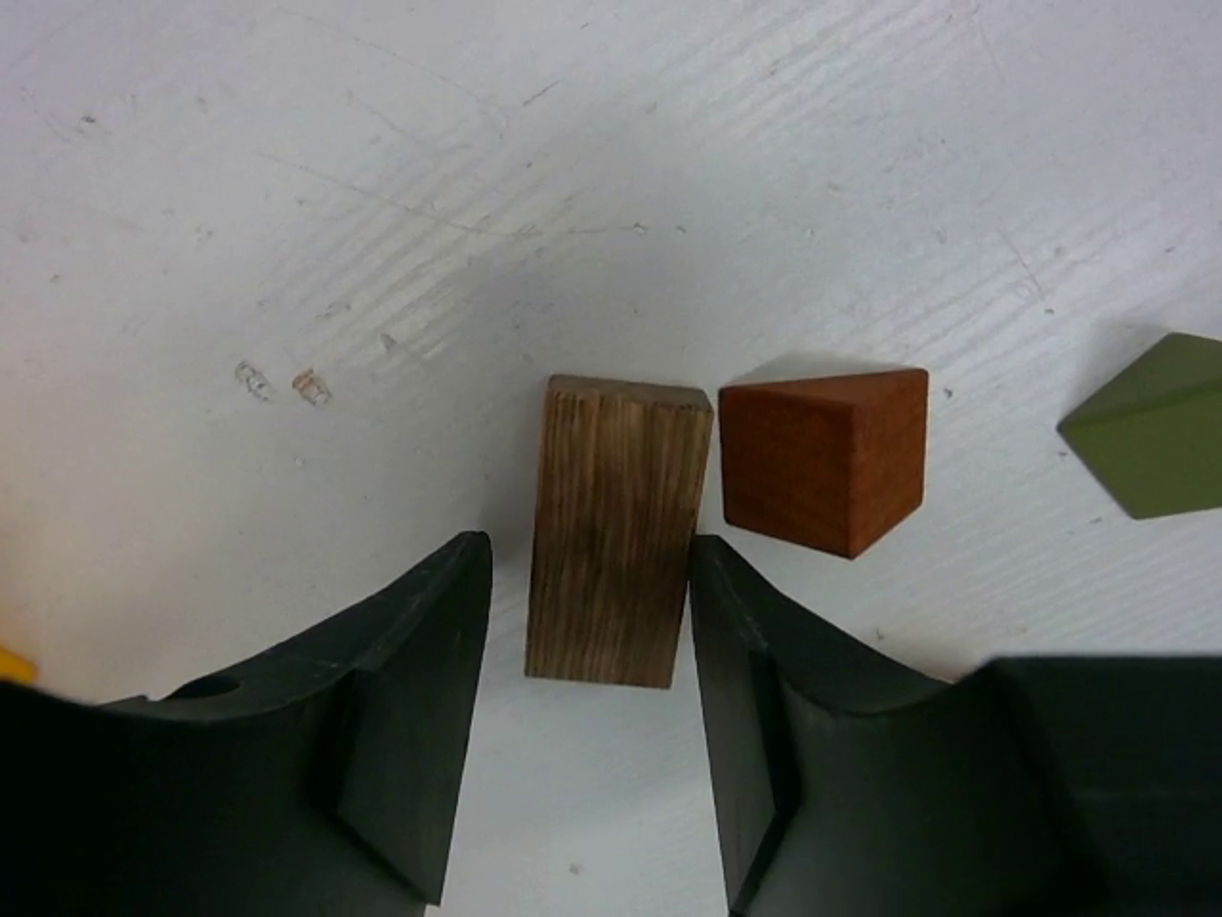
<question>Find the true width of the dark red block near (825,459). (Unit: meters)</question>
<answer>0.039 m</answer>
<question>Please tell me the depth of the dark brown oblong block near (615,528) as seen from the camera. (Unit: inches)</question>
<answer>5.2 in</answer>
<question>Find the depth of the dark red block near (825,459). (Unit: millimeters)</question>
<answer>128 mm</answer>
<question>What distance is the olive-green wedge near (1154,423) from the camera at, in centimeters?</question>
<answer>13.2 cm</answer>
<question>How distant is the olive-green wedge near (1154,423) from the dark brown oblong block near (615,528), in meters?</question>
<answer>0.098 m</answer>
